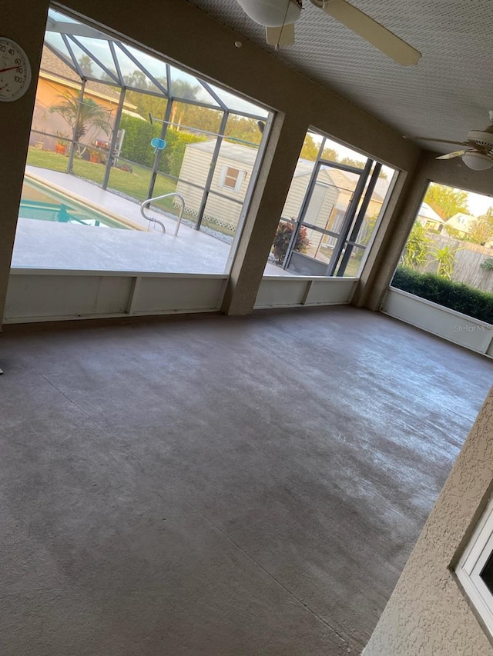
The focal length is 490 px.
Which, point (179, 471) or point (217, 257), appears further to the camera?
point (217, 257)

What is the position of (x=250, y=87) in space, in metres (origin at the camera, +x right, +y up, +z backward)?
(0.04, 2.37, -4.86)

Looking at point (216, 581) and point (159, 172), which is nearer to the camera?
point (216, 581)

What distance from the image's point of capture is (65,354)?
12.7 ft

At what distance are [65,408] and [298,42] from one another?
11.9 feet

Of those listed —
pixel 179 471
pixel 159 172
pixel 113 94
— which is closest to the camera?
pixel 179 471

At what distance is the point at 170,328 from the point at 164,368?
1040mm

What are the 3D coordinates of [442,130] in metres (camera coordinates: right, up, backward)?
(2.54, 2.56, -6.39)

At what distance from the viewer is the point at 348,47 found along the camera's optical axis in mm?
4121

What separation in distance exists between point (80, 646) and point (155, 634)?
0.91 feet

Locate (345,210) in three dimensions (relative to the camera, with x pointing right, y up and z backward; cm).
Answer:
(165, 197, -824)

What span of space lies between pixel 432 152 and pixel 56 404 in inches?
293

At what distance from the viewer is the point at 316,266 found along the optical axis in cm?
813

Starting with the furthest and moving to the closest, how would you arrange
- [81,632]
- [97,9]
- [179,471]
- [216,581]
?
[97,9] > [179,471] > [216,581] > [81,632]

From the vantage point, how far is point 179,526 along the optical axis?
247cm

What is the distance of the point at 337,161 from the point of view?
24.4 feet

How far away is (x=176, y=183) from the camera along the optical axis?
6.05 meters

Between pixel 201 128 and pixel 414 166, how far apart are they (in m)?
4.27

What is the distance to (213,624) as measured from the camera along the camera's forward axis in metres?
2.01

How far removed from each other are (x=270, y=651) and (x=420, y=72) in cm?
445

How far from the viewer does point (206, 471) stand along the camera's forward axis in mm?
2971

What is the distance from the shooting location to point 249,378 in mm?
4477
